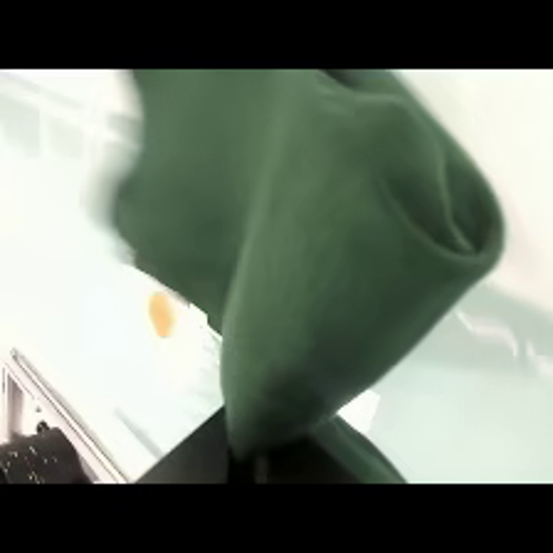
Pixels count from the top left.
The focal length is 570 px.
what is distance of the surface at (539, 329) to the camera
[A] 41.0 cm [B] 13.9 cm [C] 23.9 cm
C
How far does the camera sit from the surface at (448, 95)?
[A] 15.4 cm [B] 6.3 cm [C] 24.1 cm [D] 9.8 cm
C
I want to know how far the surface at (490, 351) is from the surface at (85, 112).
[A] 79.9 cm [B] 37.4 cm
B
